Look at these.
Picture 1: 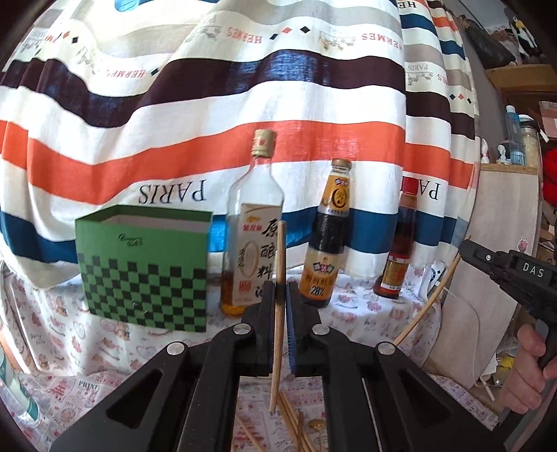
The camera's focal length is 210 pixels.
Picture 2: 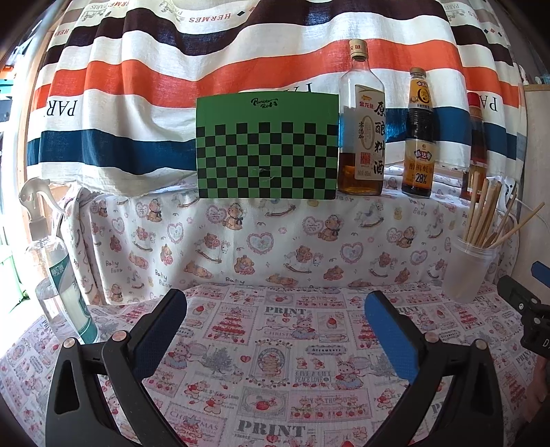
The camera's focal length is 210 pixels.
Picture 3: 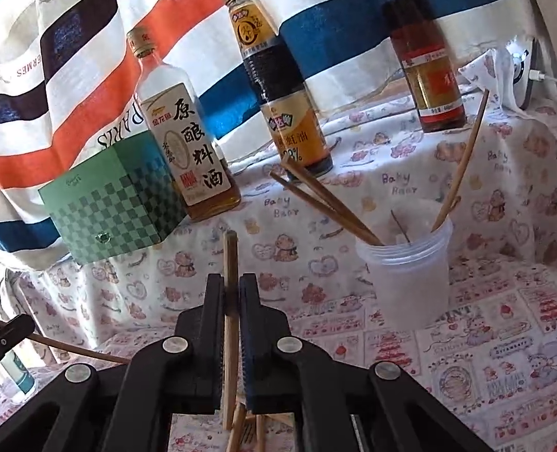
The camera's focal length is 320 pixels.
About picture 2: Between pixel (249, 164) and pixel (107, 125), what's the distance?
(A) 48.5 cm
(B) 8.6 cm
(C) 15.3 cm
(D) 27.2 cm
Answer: (D)
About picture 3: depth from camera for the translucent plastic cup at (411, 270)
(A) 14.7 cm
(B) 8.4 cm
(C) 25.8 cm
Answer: (C)
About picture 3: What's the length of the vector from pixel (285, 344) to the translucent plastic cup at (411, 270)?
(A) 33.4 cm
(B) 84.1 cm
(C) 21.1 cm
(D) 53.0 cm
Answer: (C)
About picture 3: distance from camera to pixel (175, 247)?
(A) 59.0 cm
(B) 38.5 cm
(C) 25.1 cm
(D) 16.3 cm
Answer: (B)
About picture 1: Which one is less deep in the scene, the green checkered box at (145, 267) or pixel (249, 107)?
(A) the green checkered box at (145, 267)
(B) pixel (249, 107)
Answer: (A)
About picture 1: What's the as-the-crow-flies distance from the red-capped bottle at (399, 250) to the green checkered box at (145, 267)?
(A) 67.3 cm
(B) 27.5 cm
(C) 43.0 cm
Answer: (C)
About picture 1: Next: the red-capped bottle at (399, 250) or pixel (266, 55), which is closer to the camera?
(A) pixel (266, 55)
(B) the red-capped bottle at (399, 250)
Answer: (A)
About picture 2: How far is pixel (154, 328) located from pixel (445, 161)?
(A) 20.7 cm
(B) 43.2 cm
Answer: (B)
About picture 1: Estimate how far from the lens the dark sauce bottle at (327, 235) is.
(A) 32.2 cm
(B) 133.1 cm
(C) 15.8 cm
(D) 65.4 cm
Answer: (A)
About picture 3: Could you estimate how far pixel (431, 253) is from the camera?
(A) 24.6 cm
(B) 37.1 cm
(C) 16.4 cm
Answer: (A)
